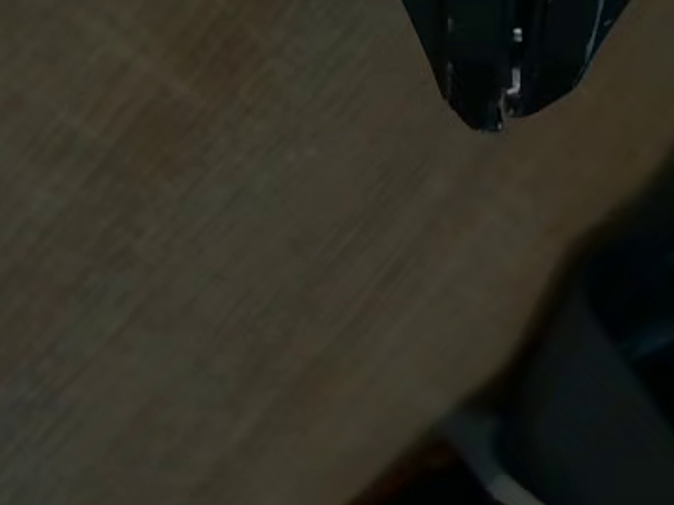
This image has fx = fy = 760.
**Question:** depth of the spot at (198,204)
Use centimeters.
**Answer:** 14.9 centimeters.

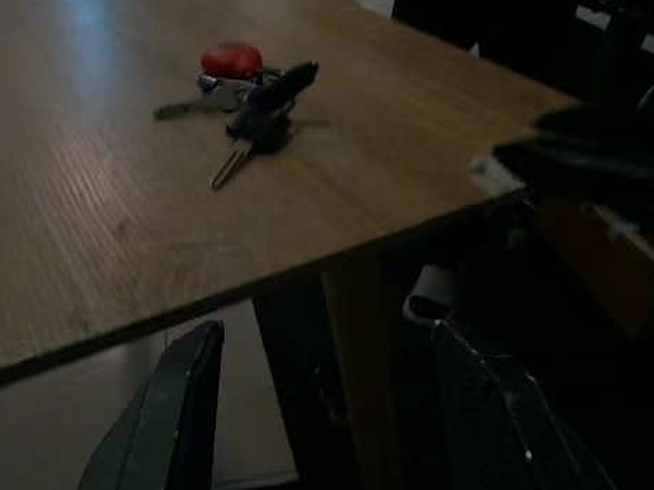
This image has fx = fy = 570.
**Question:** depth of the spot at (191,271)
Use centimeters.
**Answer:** 22.1 centimeters.

